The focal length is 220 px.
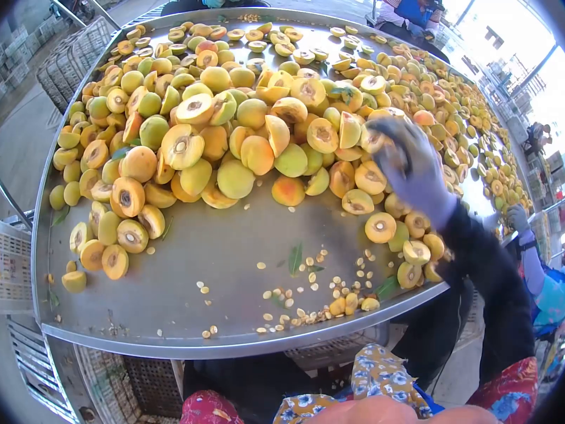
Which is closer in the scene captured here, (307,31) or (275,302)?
(275,302)

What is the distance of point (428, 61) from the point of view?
79.8cm

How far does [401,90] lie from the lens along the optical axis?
19.59 inches

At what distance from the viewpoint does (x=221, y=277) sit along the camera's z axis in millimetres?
336

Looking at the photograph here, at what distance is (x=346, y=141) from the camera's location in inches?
13.33

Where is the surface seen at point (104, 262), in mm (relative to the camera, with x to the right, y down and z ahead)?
(-312, 91, 278)

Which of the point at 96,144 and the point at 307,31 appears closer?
the point at 96,144

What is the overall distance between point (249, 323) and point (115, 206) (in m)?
0.304

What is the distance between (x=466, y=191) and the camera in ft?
1.831

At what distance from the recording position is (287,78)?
376mm

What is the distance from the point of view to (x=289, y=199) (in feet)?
1.253

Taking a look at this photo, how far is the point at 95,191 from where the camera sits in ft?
0.953

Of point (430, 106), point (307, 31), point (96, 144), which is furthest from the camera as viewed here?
point (307, 31)

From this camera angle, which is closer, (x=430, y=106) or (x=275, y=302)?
(x=275, y=302)

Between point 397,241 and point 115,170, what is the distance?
1.920ft

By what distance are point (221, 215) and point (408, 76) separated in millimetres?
771

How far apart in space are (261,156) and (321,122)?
124 mm

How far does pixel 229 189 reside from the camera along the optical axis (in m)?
0.324

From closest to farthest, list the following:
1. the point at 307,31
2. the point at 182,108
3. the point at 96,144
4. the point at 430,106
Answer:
the point at 182,108 → the point at 96,144 → the point at 430,106 → the point at 307,31

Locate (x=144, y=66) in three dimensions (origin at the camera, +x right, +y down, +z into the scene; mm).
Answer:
(-338, -363, 362)

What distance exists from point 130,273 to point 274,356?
13.35 inches

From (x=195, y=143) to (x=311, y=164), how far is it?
7.79 inches

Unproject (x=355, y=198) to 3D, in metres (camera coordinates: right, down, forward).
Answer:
(0.134, -0.025, 0.380)
